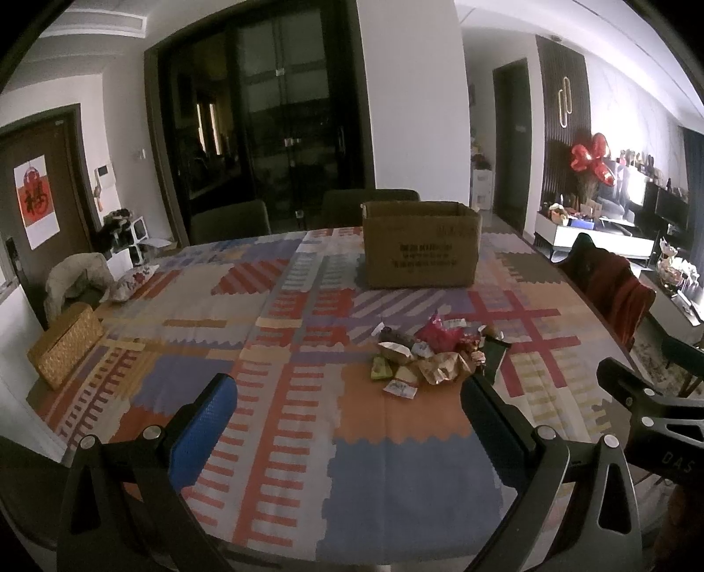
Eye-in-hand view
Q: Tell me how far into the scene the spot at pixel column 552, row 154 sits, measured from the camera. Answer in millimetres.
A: 1778 mm
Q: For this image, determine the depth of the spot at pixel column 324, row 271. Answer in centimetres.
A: 65.5 cm
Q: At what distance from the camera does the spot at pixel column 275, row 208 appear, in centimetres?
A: 175.6 cm
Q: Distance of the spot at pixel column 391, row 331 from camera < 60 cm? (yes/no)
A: Yes
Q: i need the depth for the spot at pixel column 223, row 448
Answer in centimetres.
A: 28.7 cm
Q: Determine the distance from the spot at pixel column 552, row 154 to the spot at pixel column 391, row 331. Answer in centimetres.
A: 275.4 cm
